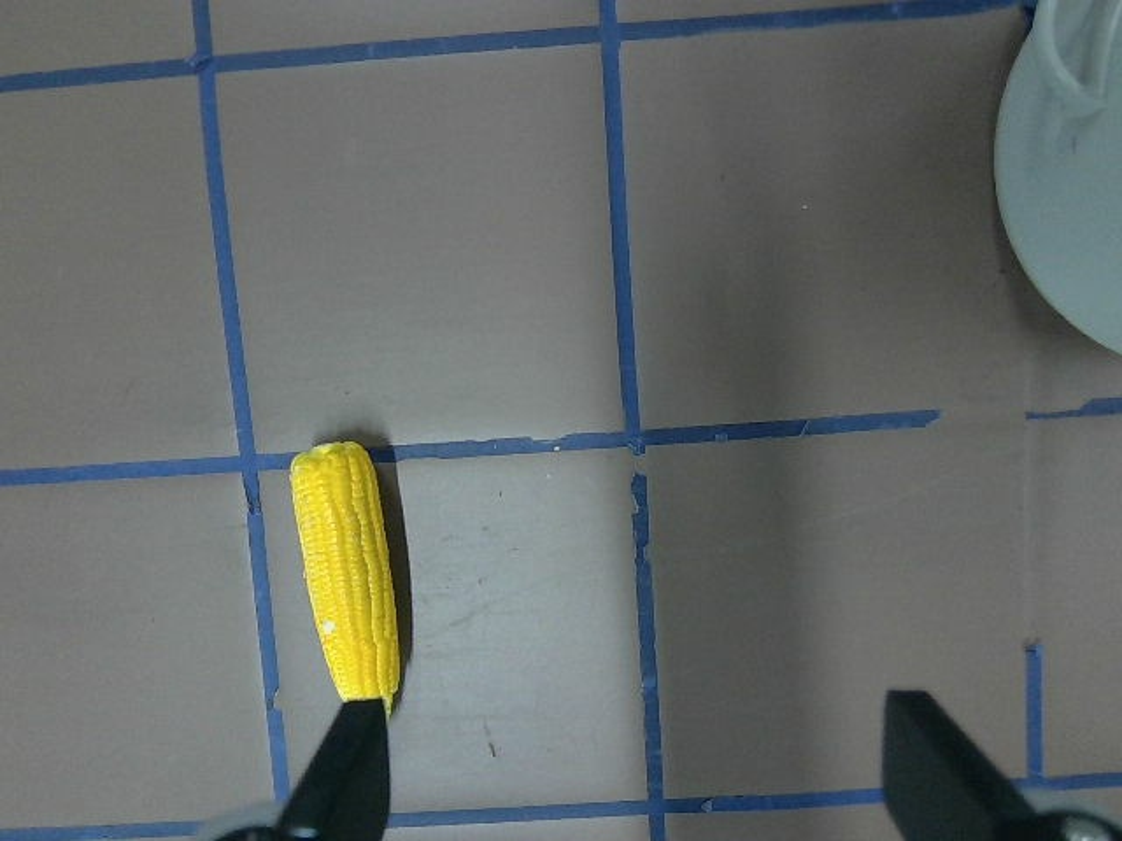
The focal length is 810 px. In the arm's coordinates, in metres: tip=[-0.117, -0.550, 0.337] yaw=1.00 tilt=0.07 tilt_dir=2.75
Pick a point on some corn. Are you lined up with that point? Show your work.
Corn: pixel (349, 591)
Where the gripper would land: (597, 487)
Error right in the image ≈ -0.146 m
Error up in the image ≈ -0.054 m
Image right, in the arm's axes = (cos(yaw), sin(yaw)) = (cos(1.00), sin(1.00)) = (0.540, 0.841)
Image up, in the arm's axes = (-sin(yaw), cos(yaw)) = (-0.841, 0.540)
Move = error right × image right + error up × image up = -0.146 × (0.540, 0.841) + (-0.054) × (-0.841, 0.540) = (-0.033, -0.152) m
Goal = tip + move = (-0.117, -0.550) + (-0.033, -0.152) = (-0.150, -0.702) m
Distance to move = √((-0.033)² + (-0.152)²) = 0.156 m
Lined up (within 0.02 m)? 0.156 ≥ 0.02, so no
